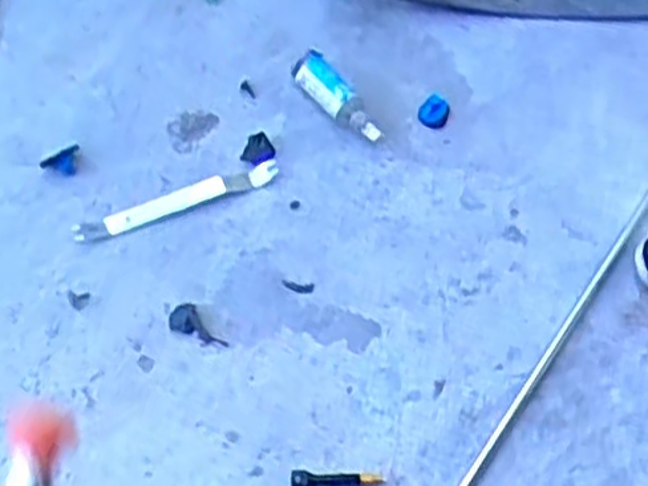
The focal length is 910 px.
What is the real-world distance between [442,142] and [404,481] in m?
0.403

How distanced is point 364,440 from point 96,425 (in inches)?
10.47

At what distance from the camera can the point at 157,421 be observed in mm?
912

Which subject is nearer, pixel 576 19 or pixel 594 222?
pixel 594 222

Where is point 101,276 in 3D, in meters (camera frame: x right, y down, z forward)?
(-0.233, 0.036, 0.966)

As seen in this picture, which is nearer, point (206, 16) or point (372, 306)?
point (372, 306)

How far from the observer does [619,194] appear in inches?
42.68

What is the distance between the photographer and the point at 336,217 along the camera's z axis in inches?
39.92

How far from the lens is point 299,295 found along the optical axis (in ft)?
3.173

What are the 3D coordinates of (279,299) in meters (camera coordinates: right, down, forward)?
(-0.047, 0.060, 0.970)

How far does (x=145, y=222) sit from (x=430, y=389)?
35.6cm

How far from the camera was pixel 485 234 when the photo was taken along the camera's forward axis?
1006mm

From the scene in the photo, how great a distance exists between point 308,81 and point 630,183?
15.98 inches

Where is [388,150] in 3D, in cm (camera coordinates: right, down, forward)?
(7.4, -10.6, 104.6)

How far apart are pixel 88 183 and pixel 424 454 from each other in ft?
1.533

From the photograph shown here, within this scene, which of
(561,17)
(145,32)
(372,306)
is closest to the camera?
(372,306)

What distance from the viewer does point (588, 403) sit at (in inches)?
37.46

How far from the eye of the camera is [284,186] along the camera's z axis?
102.7 centimetres

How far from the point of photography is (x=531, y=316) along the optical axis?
98.3cm

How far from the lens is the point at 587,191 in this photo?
3.453 ft

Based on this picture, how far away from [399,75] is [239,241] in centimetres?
27.3

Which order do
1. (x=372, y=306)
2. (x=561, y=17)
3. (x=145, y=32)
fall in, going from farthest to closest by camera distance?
(x=561, y=17)
(x=145, y=32)
(x=372, y=306)

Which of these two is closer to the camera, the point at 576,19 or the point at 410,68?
the point at 410,68
